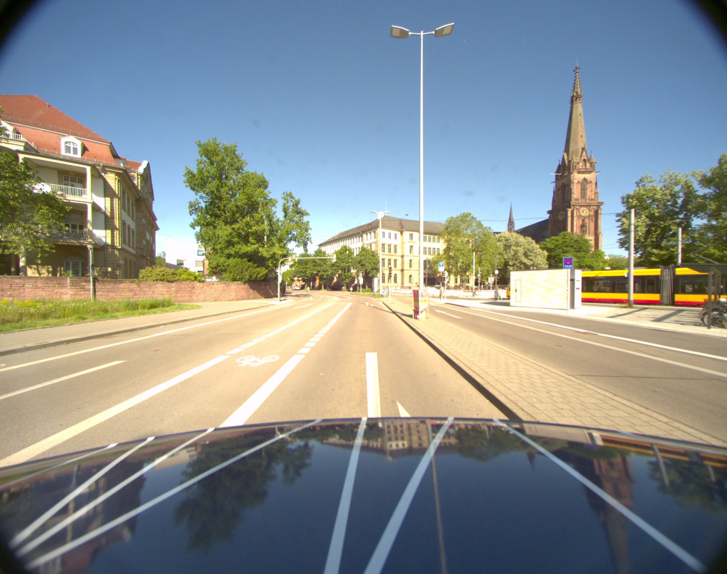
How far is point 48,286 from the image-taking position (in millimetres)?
18612

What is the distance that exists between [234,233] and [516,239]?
6451 centimetres

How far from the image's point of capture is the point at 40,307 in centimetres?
1161

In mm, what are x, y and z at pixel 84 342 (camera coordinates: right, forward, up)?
(-9305, 8471, -1755)

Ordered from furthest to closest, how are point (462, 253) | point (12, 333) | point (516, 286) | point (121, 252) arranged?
1. point (462, 253)
2. point (121, 252)
3. point (516, 286)
4. point (12, 333)

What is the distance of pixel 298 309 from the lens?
2080 cm

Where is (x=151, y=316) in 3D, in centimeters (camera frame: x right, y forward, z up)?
(-1213, 1450, -151)

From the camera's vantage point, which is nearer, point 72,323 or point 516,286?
point 72,323

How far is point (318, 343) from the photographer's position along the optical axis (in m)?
7.82

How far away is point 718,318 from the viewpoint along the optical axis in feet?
32.1

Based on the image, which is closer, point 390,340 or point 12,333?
point 390,340

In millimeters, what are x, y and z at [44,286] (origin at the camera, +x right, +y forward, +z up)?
(-23235, 18504, 261)

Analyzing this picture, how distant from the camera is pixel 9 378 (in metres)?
5.30

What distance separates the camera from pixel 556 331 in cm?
986

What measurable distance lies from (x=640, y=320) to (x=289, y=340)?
57.1 feet

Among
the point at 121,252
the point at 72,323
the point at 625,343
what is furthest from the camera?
the point at 121,252

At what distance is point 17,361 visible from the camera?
6546mm

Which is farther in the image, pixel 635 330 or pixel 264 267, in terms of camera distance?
pixel 264 267

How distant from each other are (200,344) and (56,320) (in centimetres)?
926

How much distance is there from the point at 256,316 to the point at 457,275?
69665 millimetres

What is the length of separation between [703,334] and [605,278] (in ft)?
61.0

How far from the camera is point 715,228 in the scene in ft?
113

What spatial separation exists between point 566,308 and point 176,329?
22614 mm
